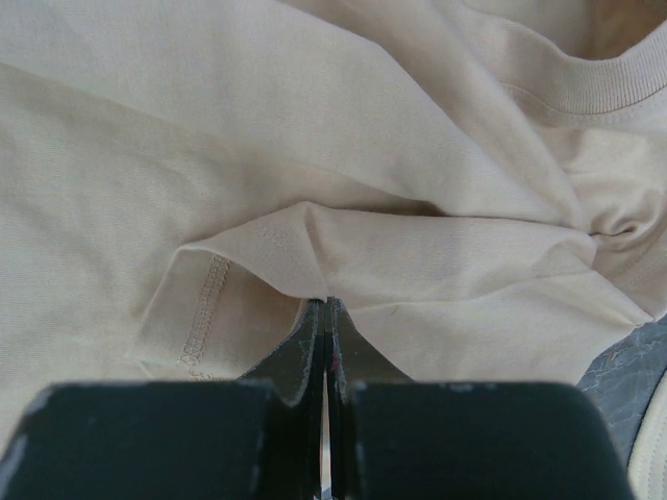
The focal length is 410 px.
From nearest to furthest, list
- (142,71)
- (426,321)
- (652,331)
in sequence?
1. (142,71)
2. (426,321)
3. (652,331)

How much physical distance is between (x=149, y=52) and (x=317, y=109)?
0.06 m

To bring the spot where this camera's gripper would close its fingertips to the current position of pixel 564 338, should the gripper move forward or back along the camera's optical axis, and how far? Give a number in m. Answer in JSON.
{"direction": "forward", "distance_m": 0.039}

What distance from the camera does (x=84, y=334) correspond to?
0.15 metres

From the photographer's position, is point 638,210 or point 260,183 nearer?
point 260,183

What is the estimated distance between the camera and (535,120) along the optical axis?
0.17m

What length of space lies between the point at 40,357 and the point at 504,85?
20.8 centimetres

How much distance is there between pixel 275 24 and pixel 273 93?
2.0cm

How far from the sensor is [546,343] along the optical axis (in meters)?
0.19

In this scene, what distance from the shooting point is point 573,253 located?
0.18 m

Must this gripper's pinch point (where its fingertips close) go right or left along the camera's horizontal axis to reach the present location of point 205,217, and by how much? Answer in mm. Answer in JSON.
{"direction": "left", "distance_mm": 45}

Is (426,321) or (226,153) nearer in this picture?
(226,153)

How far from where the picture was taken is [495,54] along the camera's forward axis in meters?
0.16

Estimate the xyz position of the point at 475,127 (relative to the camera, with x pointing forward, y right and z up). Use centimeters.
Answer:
(15.7, 5.6, 4.8)

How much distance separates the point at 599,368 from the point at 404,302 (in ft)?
0.47

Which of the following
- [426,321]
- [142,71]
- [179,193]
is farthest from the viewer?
[426,321]

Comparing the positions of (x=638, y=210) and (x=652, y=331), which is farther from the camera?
(x=652, y=331)

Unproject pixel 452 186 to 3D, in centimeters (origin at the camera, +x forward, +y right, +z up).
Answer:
(15.3, 4.6, 2.4)

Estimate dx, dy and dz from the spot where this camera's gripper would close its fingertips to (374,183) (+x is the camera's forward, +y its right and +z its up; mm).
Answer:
(6, 18, 46)

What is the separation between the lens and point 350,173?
152mm

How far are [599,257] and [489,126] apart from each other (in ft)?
0.31

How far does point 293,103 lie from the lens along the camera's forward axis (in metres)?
0.14

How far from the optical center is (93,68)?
4.96 inches

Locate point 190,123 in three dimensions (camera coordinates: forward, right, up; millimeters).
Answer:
(139, -49, 44)

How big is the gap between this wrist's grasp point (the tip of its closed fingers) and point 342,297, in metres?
0.01

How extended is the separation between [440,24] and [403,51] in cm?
1.5

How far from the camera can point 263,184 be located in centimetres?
15.7
